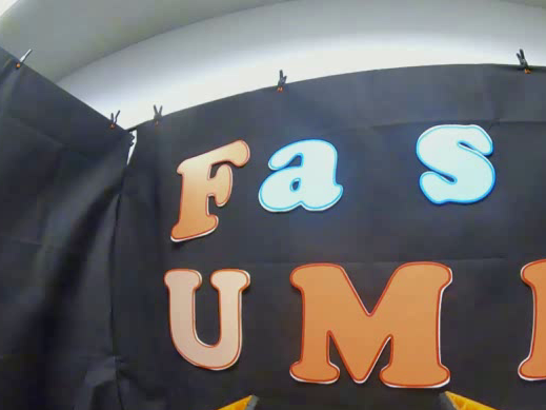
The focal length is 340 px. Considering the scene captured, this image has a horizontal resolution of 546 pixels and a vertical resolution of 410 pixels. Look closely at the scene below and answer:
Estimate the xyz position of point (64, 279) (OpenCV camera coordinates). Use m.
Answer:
(-0.738, 0.248, 1.017)

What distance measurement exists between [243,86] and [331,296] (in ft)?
4.147

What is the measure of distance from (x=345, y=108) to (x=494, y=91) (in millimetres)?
430

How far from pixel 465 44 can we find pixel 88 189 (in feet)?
5.810

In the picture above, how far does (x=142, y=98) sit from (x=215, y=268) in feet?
5.261

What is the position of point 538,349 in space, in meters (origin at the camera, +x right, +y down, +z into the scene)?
(0.531, 0.324, 0.489)

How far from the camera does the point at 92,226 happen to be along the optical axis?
1.183 m

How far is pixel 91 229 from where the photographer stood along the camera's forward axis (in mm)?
1175

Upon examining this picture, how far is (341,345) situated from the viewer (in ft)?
2.293

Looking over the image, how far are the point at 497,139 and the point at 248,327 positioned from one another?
83.4cm

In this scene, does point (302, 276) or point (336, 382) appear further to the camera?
point (302, 276)

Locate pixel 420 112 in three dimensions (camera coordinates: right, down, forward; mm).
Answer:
(375, -299, 839)

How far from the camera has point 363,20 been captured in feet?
5.310

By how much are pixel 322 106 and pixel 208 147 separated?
0.418 metres

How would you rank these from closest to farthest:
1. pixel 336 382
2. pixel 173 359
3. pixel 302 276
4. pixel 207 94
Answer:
pixel 336 382
pixel 302 276
pixel 173 359
pixel 207 94

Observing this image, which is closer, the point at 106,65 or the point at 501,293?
the point at 501,293

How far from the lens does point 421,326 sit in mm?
630

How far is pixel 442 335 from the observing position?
0.603 m

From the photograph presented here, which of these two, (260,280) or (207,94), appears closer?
(260,280)

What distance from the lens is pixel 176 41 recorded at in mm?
2262

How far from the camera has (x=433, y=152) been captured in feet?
2.537

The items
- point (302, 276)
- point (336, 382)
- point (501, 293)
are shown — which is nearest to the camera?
point (501, 293)

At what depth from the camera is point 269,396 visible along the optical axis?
2.432 ft
